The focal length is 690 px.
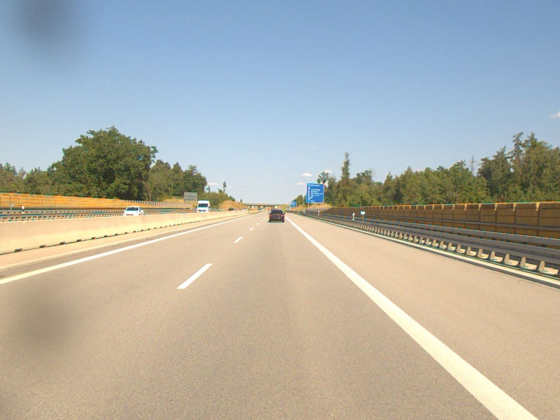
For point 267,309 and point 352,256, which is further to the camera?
point 352,256

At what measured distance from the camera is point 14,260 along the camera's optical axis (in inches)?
694

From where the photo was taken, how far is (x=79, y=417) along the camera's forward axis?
517 centimetres

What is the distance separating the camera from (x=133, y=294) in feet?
40.1

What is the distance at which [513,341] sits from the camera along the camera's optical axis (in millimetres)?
8102

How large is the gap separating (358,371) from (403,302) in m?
5.12

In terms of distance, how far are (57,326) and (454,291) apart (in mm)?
7323

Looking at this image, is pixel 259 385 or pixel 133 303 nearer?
pixel 259 385

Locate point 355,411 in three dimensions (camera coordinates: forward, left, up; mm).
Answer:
(5298, -577, -1470)

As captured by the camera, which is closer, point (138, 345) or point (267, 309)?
point (138, 345)

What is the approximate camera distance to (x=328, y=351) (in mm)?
7471

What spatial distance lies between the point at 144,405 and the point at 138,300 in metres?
6.15

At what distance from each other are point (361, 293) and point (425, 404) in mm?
7251

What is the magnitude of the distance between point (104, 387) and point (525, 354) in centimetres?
442

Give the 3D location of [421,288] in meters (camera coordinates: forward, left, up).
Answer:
(13.52, -2.76, -1.47)

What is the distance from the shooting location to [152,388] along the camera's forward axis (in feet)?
19.4

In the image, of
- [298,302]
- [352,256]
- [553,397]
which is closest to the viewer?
[553,397]

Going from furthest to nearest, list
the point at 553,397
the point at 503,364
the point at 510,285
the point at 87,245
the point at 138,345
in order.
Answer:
the point at 87,245 > the point at 510,285 > the point at 138,345 > the point at 503,364 > the point at 553,397

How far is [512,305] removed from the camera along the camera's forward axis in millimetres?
11289

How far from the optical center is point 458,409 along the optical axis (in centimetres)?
544

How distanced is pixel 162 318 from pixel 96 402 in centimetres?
411

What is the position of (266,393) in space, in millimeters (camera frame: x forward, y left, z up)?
(5871, 116, -1479)

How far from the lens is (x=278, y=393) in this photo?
585 centimetres
